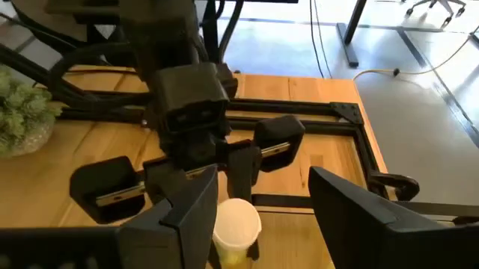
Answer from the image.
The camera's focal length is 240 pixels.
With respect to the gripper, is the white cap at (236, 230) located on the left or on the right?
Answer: left
